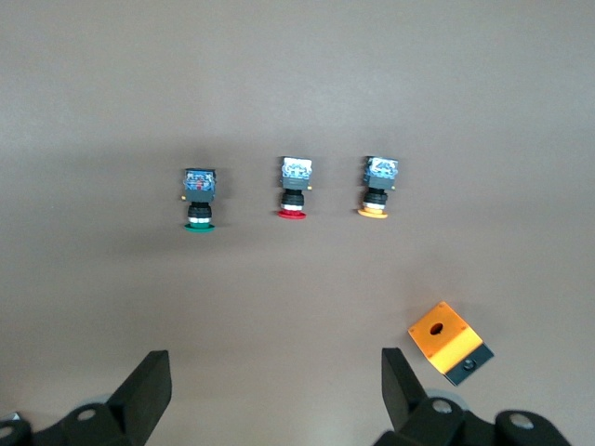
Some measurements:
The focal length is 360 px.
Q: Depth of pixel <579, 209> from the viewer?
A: 20.5 in.
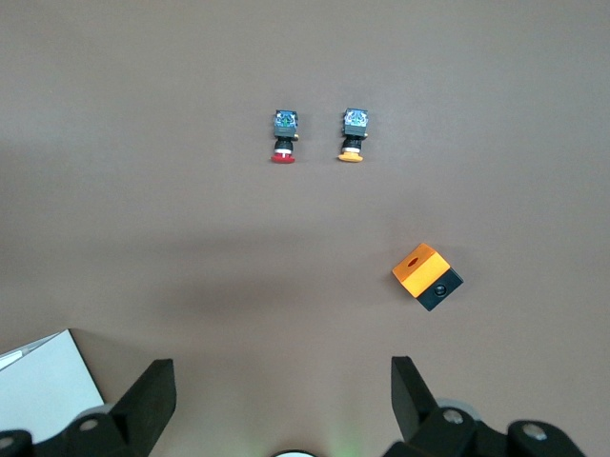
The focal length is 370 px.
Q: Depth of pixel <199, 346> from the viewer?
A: 26.0 in.
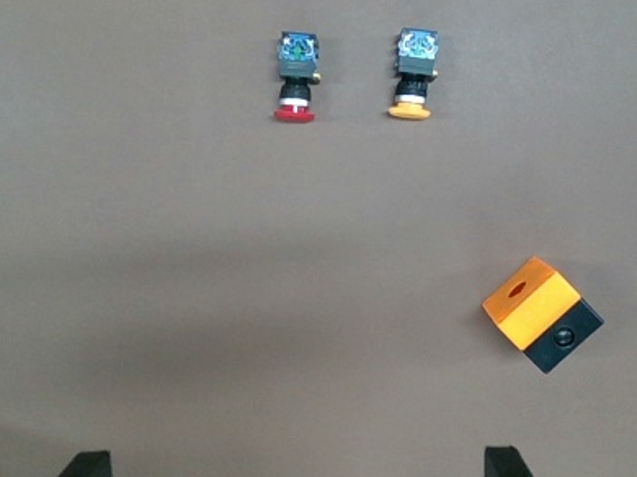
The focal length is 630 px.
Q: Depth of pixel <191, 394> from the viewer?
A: 26.0 in.
